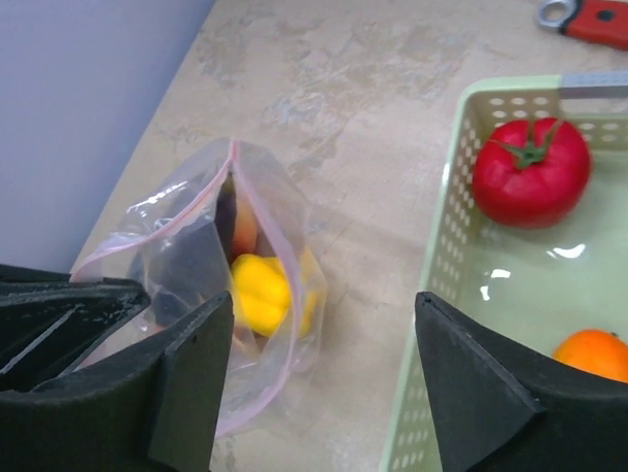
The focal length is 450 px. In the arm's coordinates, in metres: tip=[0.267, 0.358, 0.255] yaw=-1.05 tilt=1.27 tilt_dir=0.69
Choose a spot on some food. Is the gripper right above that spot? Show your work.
Food: at (531, 170)
Going straight down, the gripper lands at: (469, 374)
Offset right in the picture ~ 0.070 m
Offset up in the picture ~ 0.120 m
Picture right, in the arm's axes = (cos(yaw), sin(yaw)) = (cos(-1.05), sin(-1.05)) = (0.498, -0.867)
Picture up, in the arm's axes = (-sin(yaw), cos(yaw)) = (0.867, 0.498)
Move = offset right * picture right + offset up * picture up = 0.070 * (0.498, -0.867) + 0.120 * (0.867, 0.498) = (0.139, -0.001) m
Target = tip + move = (0.267, 0.358) + (0.139, -0.001) = (0.406, 0.357) m
Length of the move = sqrt(0.139**2 + (-0.001)**2) = 0.139 m
Lined up (within 0.02 m)? 0.139 >= 0.02, so no
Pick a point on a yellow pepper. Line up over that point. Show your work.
Yellow pepper: at (262, 292)
Going straight down, the gripper lands at: (469, 374)
Offset right in the picture ~ -0.137 m
Offset up in the picture ~ 0.061 m
Picture right, in the arm's axes = (cos(yaw), sin(yaw)) = (cos(-1.05), sin(-1.05)) = (0.498, -0.867)
Picture up, in the arm's axes = (-sin(yaw), cos(yaw)) = (0.867, 0.498)
Move = offset right * picture right + offset up * picture up = -0.137 * (0.498, -0.867) + 0.061 * (0.867, 0.498) = (-0.015, 0.149) m
Target = tip + move = (0.267, 0.358) + (-0.015, 0.149) = (0.252, 0.507) m
Length of the move = sqrt((-0.015)**2 + 0.149**2) = 0.150 m
Lined up to begin with (within 0.02 m)? 0.150 >= 0.02, so no
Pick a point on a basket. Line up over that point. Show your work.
Basket: at (501, 100)
Going straight down, the gripper lands at: (469, 374)
Offset right in the picture ~ 0.060 m
Offset up in the picture ~ 0.178 m
Picture right, in the arm's axes = (cos(yaw), sin(yaw)) = (cos(-1.05), sin(-1.05)) = (0.498, -0.867)
Picture up, in the arm's axes = (-sin(yaw), cos(yaw)) = (0.867, 0.498)
Move = offset right * picture right + offset up * picture up = 0.060 * (0.498, -0.867) + 0.178 * (0.867, 0.498) = (0.184, 0.037) m
Target = tip + move = (0.267, 0.358) + (0.184, 0.037) = (0.451, 0.395) m
Length of the move = sqrt(0.184**2 + 0.037**2) = 0.188 m
Lined up to begin with (within 0.02 m)? 0.188 >= 0.02, so no
